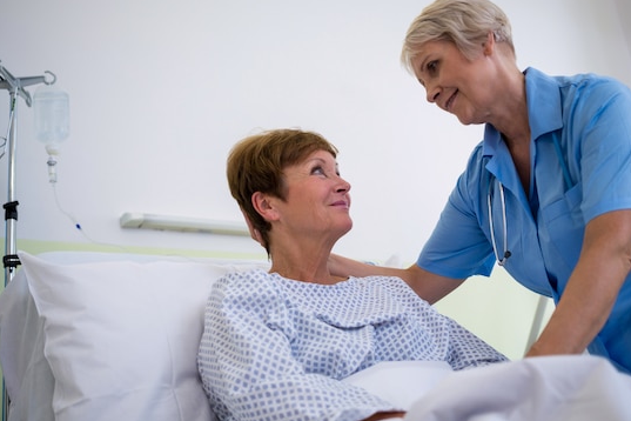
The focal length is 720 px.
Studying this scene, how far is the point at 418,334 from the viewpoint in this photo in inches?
58.3

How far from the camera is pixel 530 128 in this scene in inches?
61.3

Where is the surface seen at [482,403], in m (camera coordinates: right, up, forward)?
(0.18, -0.21, 0.76)

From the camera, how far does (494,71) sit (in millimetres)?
1582

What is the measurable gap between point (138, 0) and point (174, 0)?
13 centimetres

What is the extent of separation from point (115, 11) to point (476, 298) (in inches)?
68.9

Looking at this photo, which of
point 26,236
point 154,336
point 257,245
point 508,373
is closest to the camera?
point 508,373

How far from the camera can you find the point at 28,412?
1398 millimetres

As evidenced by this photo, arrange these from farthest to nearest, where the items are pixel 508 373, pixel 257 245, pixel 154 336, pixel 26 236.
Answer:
pixel 257 245 → pixel 26 236 → pixel 154 336 → pixel 508 373

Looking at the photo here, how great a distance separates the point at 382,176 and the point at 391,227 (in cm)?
21

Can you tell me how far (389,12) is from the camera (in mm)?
3087

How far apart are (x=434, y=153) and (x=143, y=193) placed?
1277 mm

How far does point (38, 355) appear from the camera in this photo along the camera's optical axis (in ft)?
4.73

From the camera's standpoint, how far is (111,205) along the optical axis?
7.53ft

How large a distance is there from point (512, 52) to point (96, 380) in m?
1.15

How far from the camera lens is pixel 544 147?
5.06ft

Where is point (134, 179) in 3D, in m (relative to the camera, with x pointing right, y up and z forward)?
(-0.59, 0.10, 2.34)

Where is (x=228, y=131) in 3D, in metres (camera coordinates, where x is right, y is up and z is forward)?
(-0.31, 0.28, 2.56)

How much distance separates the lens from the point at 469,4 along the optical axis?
62.5 inches

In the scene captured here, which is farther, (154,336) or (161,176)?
(161,176)

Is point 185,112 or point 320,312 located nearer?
point 320,312

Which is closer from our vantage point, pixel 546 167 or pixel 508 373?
pixel 508 373

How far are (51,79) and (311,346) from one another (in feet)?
4.72
